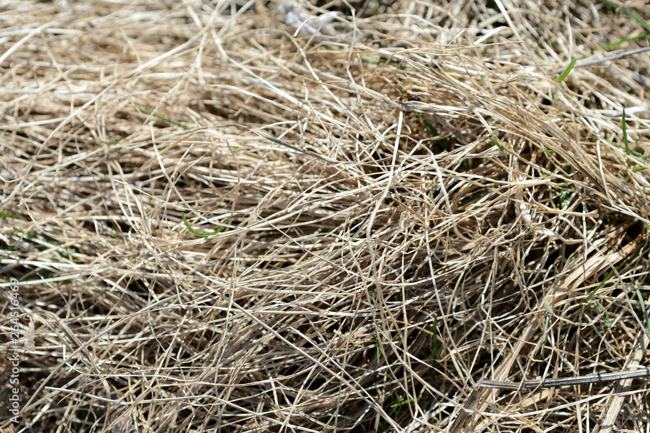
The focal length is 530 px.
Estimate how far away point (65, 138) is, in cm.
35.9
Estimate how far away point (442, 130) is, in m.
0.322
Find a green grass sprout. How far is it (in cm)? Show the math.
Location: (162, 118)
Edges: (135, 107), (190, 129)
Size in the image = sqrt((190 - 135)^2 + (129 - 107)^2) = 59 px
Real size: about 4.0 cm
Depth = focal length * real size / size in the image = 530 * 4.0 / 59 = 35.9 cm
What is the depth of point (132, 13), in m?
0.424
